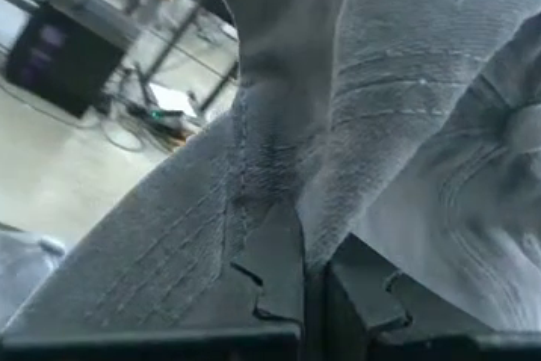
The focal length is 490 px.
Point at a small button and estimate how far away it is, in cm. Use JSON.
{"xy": [526, 129], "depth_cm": 12.0}
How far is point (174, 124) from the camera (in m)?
3.386
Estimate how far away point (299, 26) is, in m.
0.123
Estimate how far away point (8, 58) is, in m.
2.706
